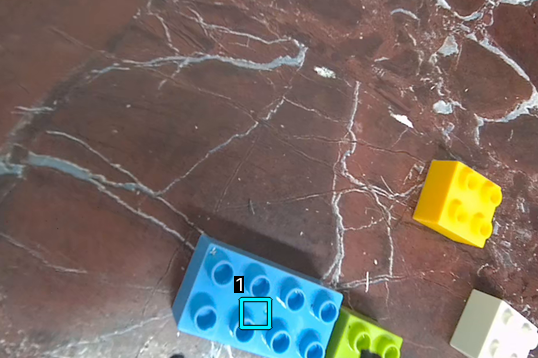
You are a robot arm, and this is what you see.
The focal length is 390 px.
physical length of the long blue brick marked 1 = 6.7 centimeters.
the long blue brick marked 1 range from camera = 15.3 centimeters.
